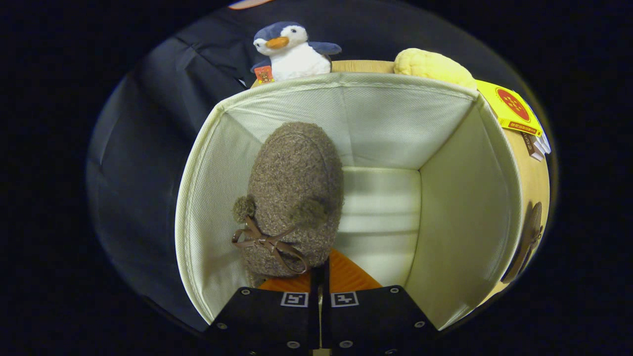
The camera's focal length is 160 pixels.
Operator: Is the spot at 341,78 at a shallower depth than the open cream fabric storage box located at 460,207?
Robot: yes
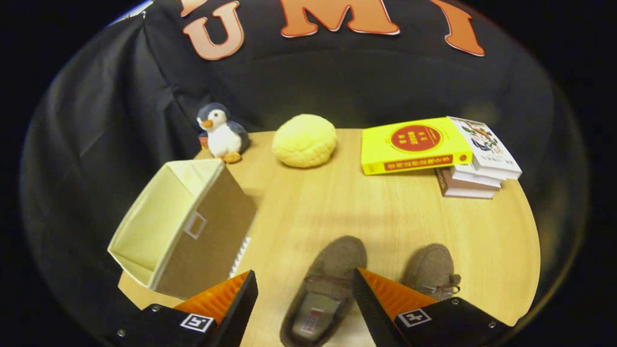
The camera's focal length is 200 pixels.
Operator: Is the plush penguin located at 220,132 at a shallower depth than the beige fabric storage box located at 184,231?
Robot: no
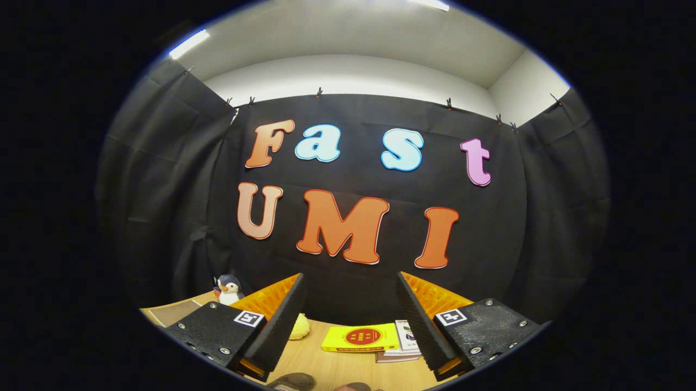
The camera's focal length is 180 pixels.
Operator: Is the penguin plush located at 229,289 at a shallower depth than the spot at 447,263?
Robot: yes
